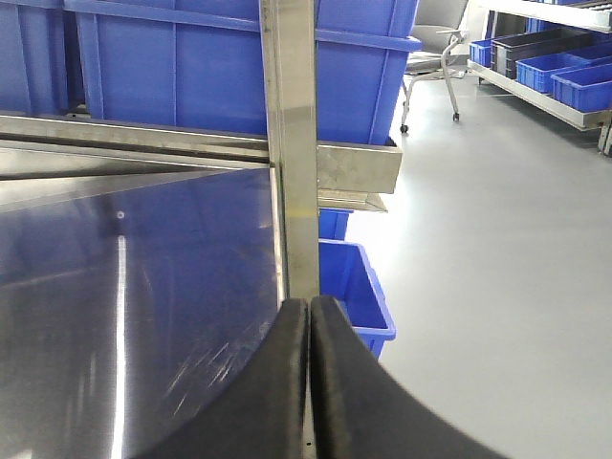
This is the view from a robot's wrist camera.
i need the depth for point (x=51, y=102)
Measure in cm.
67.1 cm
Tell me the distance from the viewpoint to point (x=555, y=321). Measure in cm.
148.3 cm
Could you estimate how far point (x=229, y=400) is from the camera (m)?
0.073 m
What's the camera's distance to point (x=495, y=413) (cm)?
118.3 cm
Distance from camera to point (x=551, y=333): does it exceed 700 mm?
yes
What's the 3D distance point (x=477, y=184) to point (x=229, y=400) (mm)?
2516 mm
